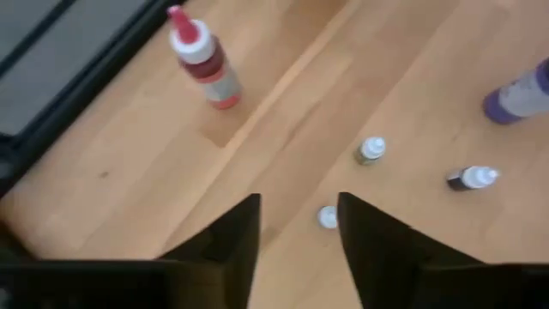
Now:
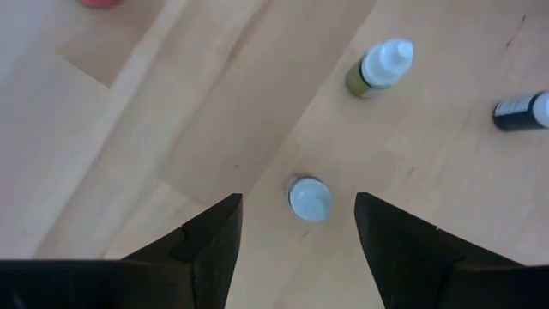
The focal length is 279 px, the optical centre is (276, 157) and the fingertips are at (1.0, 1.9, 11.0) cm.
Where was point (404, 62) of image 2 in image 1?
[380, 148]
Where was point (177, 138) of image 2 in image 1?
[255, 180]
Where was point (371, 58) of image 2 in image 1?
[365, 145]
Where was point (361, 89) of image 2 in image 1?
[362, 160]
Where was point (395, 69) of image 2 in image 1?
[376, 151]
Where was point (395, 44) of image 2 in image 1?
[374, 139]
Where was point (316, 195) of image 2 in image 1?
[333, 215]
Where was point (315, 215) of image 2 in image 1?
[332, 225]
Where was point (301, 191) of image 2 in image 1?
[325, 213]
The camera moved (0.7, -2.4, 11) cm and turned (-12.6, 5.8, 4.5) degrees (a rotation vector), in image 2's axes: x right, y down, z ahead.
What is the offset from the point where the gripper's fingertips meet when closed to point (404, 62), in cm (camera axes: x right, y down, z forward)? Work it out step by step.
In image 1: (380, 148)
Lens distortion: small
With the camera's turn undone = (380, 148) rotated by (12.6, -5.8, -4.5) degrees = (348, 79)
Disparity in x = 348 − 404 = -56 px
Pixels from centre = 348 − 276 = 72 px
Depth = (focal length × move right − pixels from centre × move ahead) / disparity = (279 × 0.7 − 72 × 11) / (-56) = (195.3 − 792) / (-56) = -596.7 / (-56) = 10.7 cm
Right of the camera = (x − centre x) × depth / focal length = (404 − 276) × 10.7 / 279 = 4.9 cm
Down from the camera = (y − centre y) × depth / focal length = (62 − 157) × 10.7 / 279 = -3.6 cm
Offset = (right, down, depth) − fingertips = (4.9, -3.6, 10.7) − (1.0, 1.9, 11.0) = (3.9, -5.5, -0.3) cm
Would the fingertips close on that exact spot? no
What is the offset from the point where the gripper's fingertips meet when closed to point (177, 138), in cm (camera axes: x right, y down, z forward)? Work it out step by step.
In image 1: (255, 180)
Lens distortion: small
With the camera's turn undone = (255, 180) rotated by (12.6, -5.8, -4.5) degrees = (225, 121)
Disparity in x = 225 − 177 = 48 px
Pixels from centre = 225 − 276 = -51 px
Depth = (focal length × move right − pixels from centre × move ahead) / disparity = (279 × 0.7 − (-51) × 11) / 48 = (195.3 − (-561)) / 48 = 756.3 / 48 = 15.8 cm
Right of the camera = (x − centre x) × depth / focal length = (177 − 276) × 15.8 / 279 = -5.6 cm
Down from the camera = (y − centre y) × depth / focal length = (138 − 157) × 15.8 / 279 = -1.1 cm
Offset = (right, down, depth) − fingertips = (-5.6, -1.1, 15.8) − (1.0, 1.9, 11.0) = (-6.6, -3.0, 4.8) cm
Would the fingertips close on that exact spot? no
